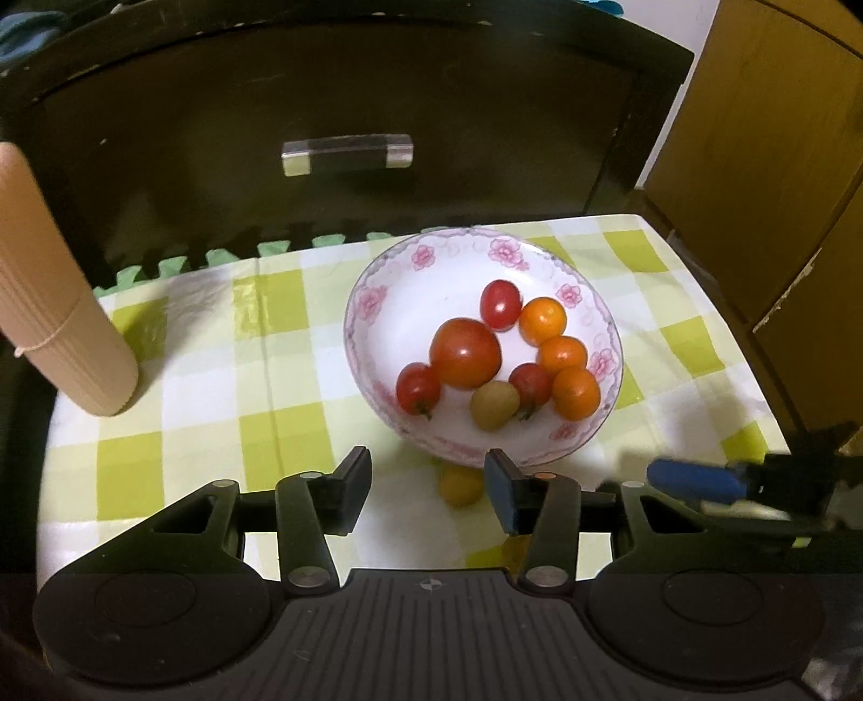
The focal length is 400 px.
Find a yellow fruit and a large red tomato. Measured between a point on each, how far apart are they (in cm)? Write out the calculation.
Yellow fruit: pixel (460, 484), depth ≈ 21.8 cm
Large red tomato: pixel (465, 354), depth ≈ 23.3 cm
Gap across the image ≈ 7.3 cm
Depth gap = 23.3 − 21.8 = 1.5 cm
Distance = √(gap across the image² + depth gap²) = √(7.3² + 1.5²) = 7.5 cm
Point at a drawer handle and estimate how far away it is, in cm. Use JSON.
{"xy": [348, 154], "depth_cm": 24.8}
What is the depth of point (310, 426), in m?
0.240
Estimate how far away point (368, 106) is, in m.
0.235
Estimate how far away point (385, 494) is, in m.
0.226
